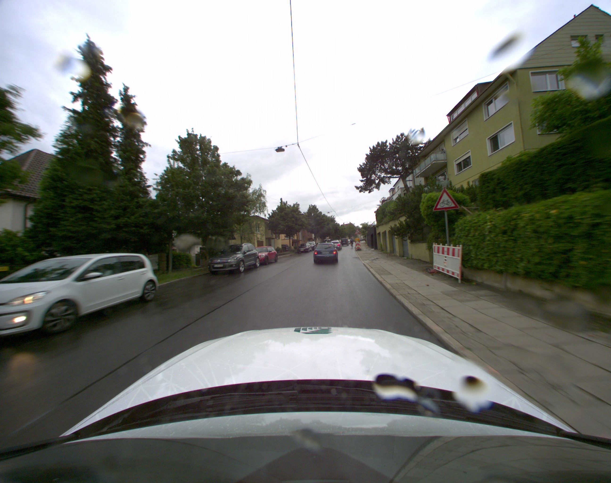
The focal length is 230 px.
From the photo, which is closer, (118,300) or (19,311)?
(19,311)

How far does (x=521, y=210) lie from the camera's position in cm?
487

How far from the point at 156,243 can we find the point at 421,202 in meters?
16.7

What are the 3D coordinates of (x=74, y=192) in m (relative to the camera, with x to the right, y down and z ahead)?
(-12.39, -2.49, 12.04)

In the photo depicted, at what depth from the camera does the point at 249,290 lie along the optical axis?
285 inches

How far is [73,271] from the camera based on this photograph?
4933 mm

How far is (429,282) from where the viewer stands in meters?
6.82

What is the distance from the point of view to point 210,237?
17.1 meters

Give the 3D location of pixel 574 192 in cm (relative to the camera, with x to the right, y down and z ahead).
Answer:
(461, -82, 399)

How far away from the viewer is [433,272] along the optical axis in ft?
27.0

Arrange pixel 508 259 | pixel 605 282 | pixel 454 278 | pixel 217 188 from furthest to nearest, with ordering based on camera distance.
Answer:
pixel 217 188 > pixel 454 278 > pixel 508 259 > pixel 605 282

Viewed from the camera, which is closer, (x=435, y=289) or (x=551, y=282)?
(x=551, y=282)

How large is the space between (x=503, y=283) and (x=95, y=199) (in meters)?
17.0

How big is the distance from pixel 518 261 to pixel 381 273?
15.4 feet

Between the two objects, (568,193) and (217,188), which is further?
(217,188)

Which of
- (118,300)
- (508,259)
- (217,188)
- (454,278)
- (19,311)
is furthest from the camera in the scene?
(217,188)

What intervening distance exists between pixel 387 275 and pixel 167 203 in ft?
47.4

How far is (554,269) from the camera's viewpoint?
166 inches

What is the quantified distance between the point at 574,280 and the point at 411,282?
11.7ft

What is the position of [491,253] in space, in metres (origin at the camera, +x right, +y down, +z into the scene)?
(4.57, 0.32, 5.74)

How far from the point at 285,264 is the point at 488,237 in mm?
11847

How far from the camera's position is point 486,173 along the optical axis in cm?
698

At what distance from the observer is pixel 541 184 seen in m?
5.35
